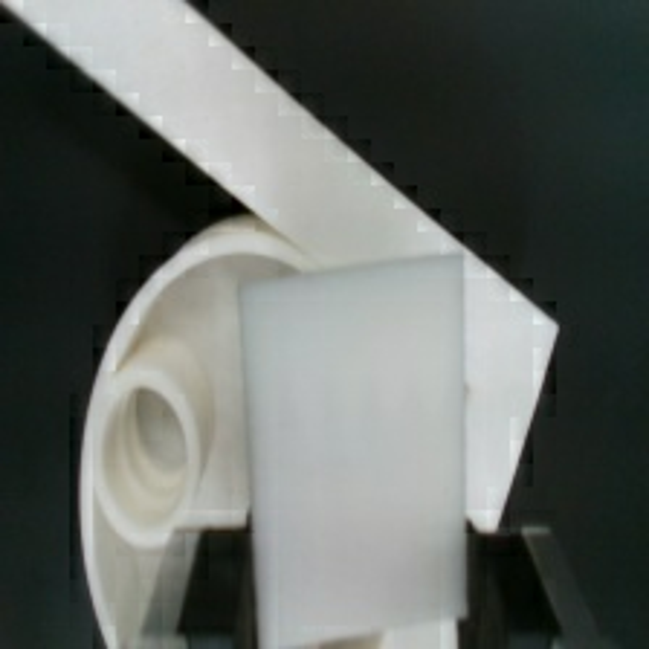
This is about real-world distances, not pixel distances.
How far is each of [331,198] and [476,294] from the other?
0.151 ft

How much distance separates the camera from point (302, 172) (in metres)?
0.128

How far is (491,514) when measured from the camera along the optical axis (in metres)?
0.145

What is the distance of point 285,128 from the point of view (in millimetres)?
126

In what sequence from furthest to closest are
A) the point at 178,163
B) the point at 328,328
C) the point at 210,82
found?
1. the point at 178,163
2. the point at 210,82
3. the point at 328,328

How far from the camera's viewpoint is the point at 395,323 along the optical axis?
0.269 feet

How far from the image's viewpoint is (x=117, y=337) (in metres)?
0.132

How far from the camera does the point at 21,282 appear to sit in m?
0.158

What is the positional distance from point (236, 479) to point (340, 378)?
0.093m

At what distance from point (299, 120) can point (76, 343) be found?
96mm

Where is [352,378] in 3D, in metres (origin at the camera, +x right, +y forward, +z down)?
(0.004, 0.083, 0.006)

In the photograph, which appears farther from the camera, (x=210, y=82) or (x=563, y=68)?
(x=563, y=68)

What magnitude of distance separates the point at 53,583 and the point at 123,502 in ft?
0.195

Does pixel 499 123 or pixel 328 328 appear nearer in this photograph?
pixel 328 328

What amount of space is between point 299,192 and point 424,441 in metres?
0.061

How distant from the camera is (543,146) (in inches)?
6.30

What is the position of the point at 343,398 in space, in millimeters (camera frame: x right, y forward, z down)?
(3, 83, 8)

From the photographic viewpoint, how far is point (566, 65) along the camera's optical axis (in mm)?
157

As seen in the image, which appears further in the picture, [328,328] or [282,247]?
[282,247]

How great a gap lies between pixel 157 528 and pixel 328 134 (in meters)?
0.083

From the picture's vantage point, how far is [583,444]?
0.575 feet

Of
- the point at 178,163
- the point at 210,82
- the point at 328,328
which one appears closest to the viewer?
the point at 328,328

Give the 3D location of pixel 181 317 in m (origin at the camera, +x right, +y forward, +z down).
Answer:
(-0.049, 0.152, 0.000)
